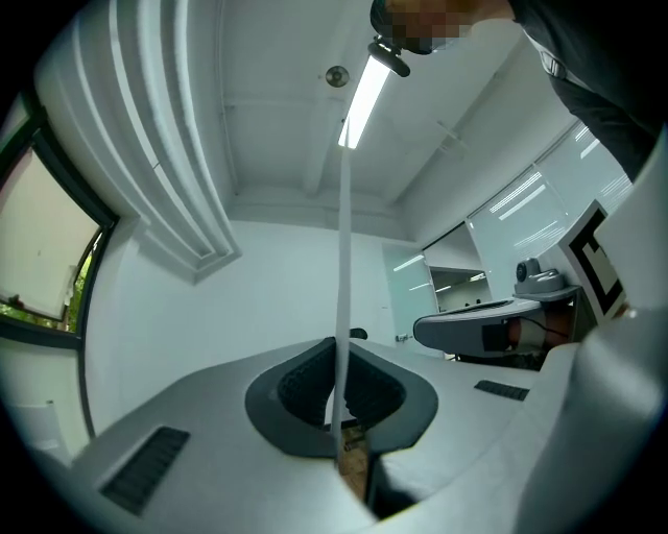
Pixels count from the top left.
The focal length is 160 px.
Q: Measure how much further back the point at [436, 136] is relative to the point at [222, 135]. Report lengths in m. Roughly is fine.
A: 0.3 m
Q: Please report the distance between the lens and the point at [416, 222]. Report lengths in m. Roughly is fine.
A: 2.7 m
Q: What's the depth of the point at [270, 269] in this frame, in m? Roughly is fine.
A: 1.8 m
